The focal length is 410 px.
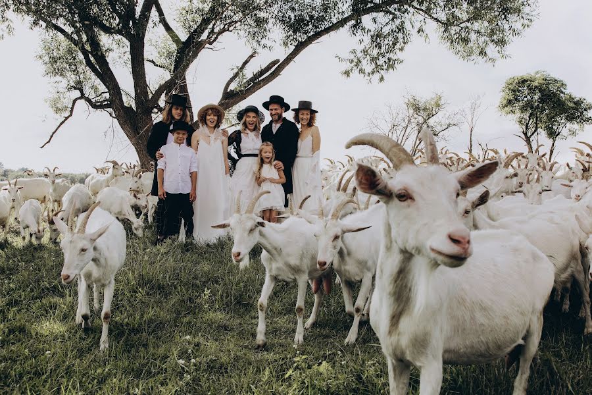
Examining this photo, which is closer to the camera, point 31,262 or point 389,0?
point 31,262

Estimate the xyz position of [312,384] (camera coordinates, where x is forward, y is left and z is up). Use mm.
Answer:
(3670, -143, -1661)

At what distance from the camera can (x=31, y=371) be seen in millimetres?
3922

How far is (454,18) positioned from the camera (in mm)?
14883

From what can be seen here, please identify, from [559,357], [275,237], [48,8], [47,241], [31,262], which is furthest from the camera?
[48,8]

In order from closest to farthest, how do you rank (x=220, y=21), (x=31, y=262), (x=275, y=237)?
1. (x=275, y=237)
2. (x=31, y=262)
3. (x=220, y=21)

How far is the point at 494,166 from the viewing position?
2275 millimetres

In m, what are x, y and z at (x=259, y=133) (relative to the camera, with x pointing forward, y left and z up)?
(7.86, 0.69, 1.22)

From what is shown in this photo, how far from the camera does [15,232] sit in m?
11.1

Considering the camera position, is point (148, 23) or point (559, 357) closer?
point (559, 357)

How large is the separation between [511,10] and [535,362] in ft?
48.5

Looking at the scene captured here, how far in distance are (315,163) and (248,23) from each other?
799cm

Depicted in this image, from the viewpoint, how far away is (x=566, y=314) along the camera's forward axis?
5.33 m

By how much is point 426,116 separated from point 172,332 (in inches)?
1285

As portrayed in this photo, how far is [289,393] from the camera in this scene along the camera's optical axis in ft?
11.6

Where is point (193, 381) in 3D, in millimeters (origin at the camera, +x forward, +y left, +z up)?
(3967, 988, -1764)

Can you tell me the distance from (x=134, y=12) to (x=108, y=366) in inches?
469

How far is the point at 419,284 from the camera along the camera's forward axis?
2.44m

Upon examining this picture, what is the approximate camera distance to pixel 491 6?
567 inches

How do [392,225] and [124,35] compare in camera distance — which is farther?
[124,35]

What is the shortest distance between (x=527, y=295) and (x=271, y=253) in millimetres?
2806

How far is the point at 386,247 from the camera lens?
250 cm

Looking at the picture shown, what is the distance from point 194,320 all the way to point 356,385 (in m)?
2.47
